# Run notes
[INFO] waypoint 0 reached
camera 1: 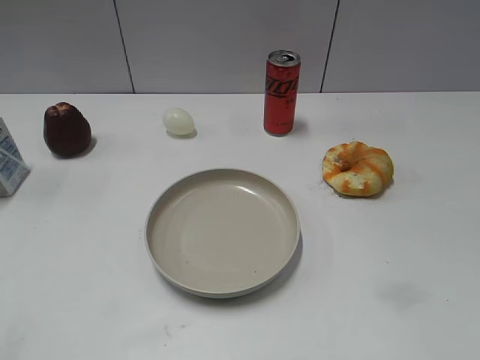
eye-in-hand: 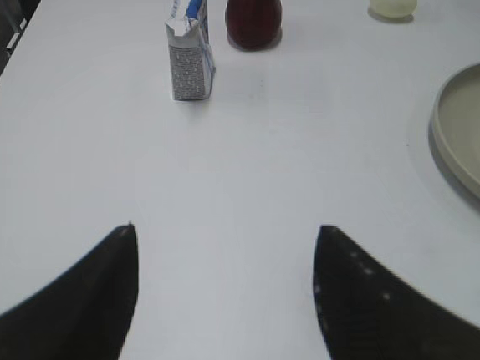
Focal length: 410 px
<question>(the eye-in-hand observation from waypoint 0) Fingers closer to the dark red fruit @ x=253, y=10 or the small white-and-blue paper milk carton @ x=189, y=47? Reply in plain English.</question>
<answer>That's the small white-and-blue paper milk carton.</answer>
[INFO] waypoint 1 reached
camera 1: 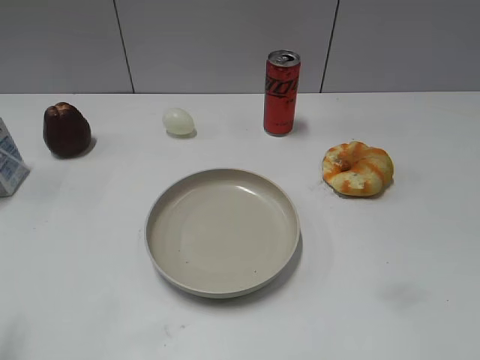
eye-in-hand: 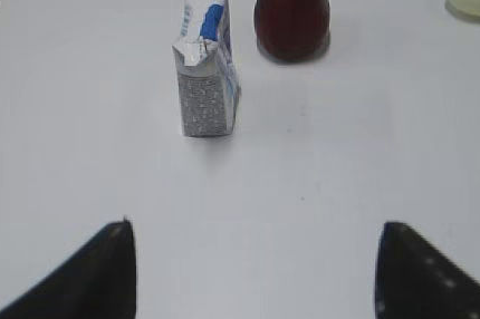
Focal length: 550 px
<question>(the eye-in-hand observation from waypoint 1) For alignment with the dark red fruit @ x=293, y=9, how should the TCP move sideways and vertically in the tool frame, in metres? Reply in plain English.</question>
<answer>0.033 m to the right and 0.002 m up should do it.</answer>
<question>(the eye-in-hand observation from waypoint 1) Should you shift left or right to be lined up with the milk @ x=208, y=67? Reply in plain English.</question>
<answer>From what I can see, left.</answer>
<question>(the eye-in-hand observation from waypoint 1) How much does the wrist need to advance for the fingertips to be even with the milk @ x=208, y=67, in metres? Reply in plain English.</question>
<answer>0.256 m along the approach axis.</answer>
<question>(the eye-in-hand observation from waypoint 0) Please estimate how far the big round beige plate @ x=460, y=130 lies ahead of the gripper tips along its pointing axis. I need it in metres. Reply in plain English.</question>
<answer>Roughly 0.285 m.</answer>
